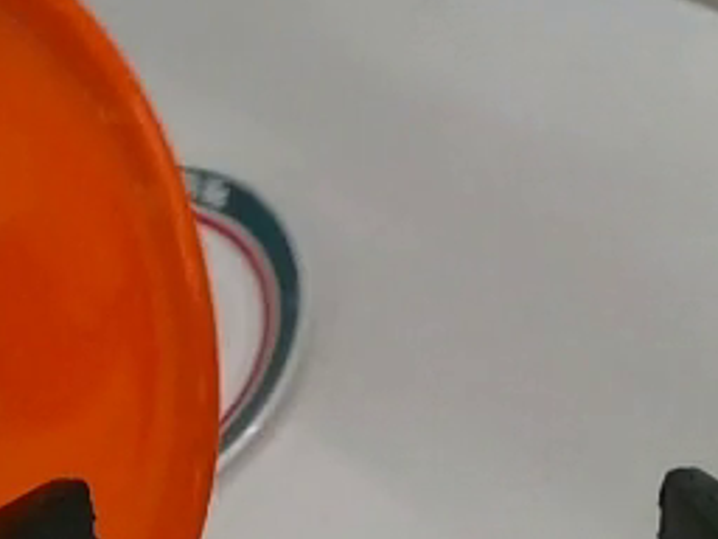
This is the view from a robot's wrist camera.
the spot at (374,21) camera range: 25.4 inches.
excess range of the spot at (150,414) relative to the spot at (77,509): 2.0 inches.
the spot at (183,332) observed depth: 7.2 inches.
depth reading for the spot at (239,346): 21.1 inches.
depth to the spot at (253,26): 26.4 inches.
sensor-to-spot at (685,4) distance: 23.2 inches.
